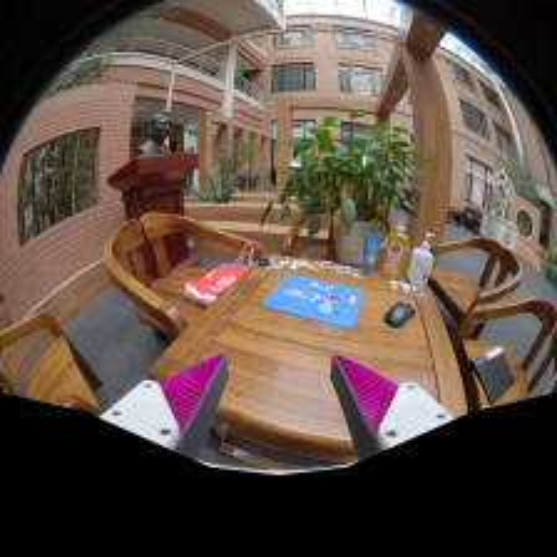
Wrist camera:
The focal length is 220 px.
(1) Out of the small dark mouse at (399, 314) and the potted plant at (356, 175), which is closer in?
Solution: The small dark mouse.
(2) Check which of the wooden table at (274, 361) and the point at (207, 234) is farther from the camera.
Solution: the point at (207, 234)
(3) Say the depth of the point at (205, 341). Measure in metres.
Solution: It's about 0.461 metres away.
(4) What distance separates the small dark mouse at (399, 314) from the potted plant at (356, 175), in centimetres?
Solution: They're about 89.6 centimetres apart.
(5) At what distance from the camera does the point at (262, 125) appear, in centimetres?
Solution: Its depth is about 633.1 centimetres.
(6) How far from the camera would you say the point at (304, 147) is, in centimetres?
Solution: It's 107.0 centimetres away.
